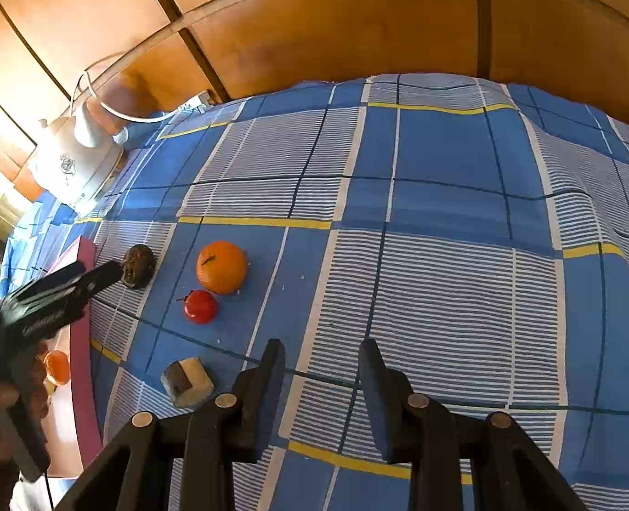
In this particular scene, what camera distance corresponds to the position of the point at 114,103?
1.338 ft

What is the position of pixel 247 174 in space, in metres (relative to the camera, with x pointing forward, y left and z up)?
(0.270, 0.067, 0.081)

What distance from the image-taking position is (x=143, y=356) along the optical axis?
20.6cm

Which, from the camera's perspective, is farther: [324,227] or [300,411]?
[324,227]

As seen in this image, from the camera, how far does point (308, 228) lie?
0.218m

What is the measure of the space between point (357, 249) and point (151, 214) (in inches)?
9.67

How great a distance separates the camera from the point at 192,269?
0.235m

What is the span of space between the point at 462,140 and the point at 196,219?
0.264 m

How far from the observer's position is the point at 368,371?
0.096m

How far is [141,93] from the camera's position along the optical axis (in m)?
0.389

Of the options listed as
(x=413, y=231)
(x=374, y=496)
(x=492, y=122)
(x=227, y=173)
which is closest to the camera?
(x=374, y=496)

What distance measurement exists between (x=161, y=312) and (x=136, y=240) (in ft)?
0.372

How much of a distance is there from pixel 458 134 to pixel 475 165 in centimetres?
4.2

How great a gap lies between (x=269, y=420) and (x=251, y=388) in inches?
0.47

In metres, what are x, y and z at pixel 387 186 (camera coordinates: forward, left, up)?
(0.215, -0.058, 0.055)

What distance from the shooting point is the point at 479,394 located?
0.129m

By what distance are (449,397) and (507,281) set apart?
8.5 centimetres

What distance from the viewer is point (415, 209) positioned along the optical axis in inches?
7.80

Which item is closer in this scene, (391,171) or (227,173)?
(391,171)

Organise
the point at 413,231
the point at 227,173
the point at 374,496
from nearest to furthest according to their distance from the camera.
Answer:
the point at 374,496, the point at 413,231, the point at 227,173

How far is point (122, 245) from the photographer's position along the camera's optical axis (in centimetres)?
28.5

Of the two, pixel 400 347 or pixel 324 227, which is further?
pixel 324 227

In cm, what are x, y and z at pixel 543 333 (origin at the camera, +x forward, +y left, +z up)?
(13.1, -14.6, -4.8)
